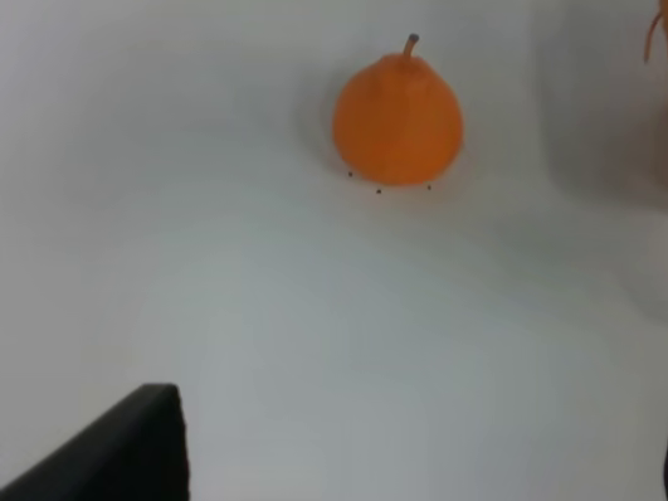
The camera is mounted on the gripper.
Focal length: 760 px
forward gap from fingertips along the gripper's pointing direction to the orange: 34 cm
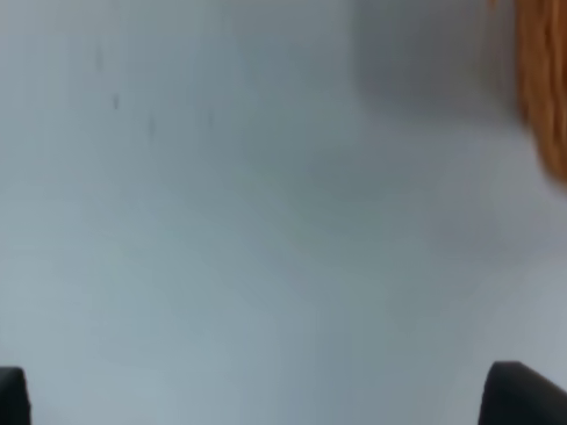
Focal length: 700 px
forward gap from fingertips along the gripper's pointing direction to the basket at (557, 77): 28 cm
